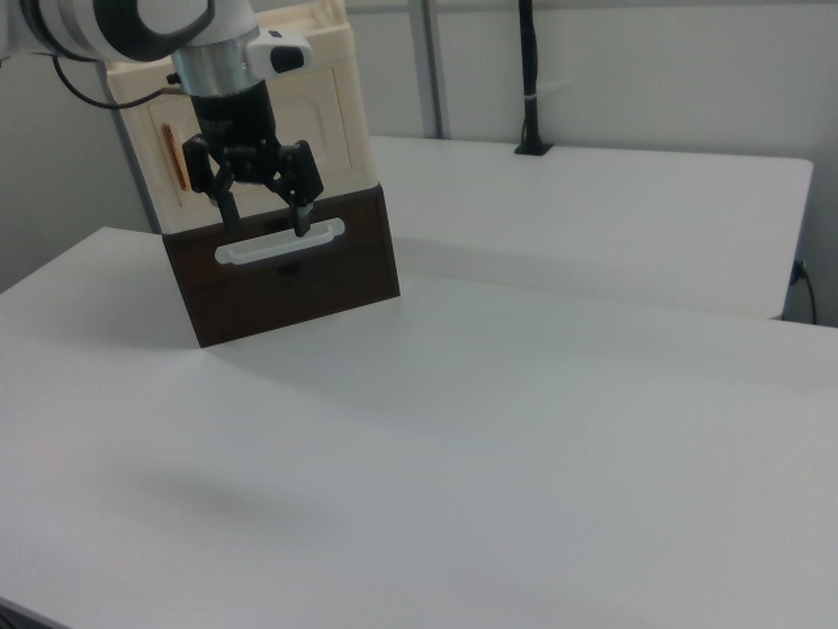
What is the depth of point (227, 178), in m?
0.84
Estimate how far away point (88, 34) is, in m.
0.65
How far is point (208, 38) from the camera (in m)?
0.72
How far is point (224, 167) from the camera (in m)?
0.83
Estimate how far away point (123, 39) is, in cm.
64.3
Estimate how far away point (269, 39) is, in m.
0.76
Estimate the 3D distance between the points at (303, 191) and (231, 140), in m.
0.09
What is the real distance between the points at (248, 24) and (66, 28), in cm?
16.1
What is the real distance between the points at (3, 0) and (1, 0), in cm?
0.1
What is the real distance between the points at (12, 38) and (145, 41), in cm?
12.7
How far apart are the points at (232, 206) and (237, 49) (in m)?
0.20
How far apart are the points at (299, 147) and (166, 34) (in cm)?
18.3
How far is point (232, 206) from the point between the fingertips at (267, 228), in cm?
4.9
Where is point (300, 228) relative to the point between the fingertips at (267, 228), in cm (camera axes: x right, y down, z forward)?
4.1, 0.3, -3.0
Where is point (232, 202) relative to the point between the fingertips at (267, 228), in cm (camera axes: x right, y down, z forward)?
-4.1, -3.0, 0.6
